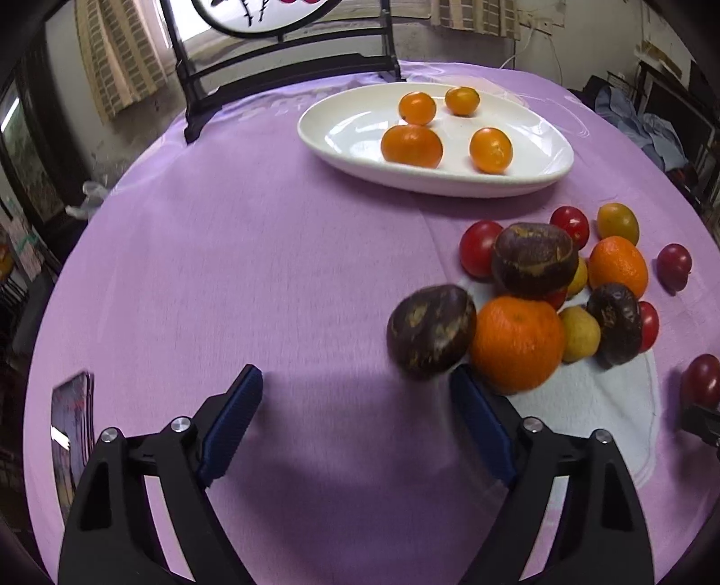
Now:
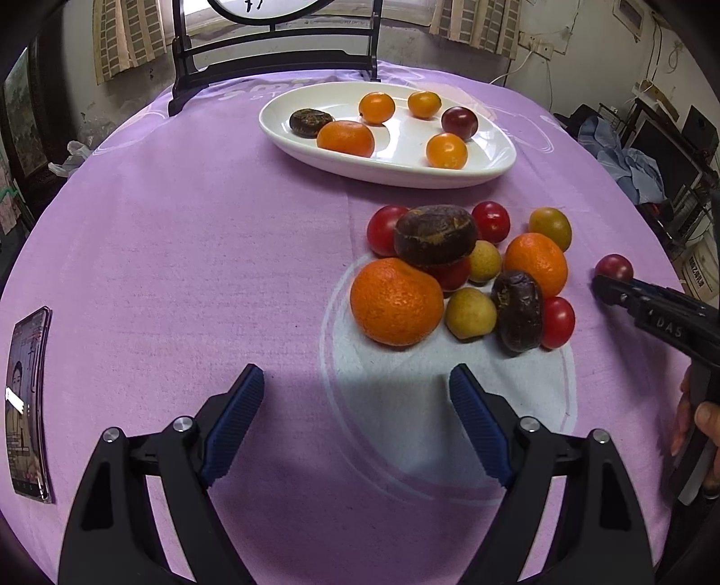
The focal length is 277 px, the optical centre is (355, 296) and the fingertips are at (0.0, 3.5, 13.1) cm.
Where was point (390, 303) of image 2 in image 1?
[523, 351]
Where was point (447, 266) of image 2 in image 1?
[554, 293]
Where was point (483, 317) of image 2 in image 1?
[592, 339]
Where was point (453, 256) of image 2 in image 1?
[555, 285]
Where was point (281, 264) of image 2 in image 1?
[370, 303]
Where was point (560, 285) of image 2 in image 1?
[644, 289]
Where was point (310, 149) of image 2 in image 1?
[370, 163]
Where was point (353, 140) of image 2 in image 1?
[421, 150]
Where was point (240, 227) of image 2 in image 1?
[309, 264]
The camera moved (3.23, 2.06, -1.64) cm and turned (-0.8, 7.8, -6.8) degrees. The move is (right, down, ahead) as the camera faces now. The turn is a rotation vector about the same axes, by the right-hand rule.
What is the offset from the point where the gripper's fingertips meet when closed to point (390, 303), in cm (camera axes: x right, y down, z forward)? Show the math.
In image 1: (523, 351)
Lens distortion: too large to triangulate
Estimated depth ≈ 11.4 cm
Right of the camera = (x − centre x) × depth / focal length = (390 − 355) × 11.4 / 277 = 1.4 cm
Down from the camera = (y − centre y) × depth / focal length = (303 − 296) × 11.4 / 277 = 0.3 cm
Offset = (right, down, depth) − fingertips = (1.4, 0.3, 11.4) − (0.0, 3.5, 13.1) = (1.4, -3.2, -1.7) cm
Between the fingers? no
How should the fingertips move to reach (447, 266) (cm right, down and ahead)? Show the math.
In image 1: (554, 293)
Lens distortion: too large to triangulate
Estimated depth ≈ 12.9 cm
Right of the camera ≈ 4.5 cm
Down from the camera ≈ -1.5 cm
Offset = (right, down, depth) − fingertips = (4.5, -1.5, 12.9) − (0.0, 3.5, 13.1) = (4.5, -5.0, -0.2) cm
Between the fingers? no
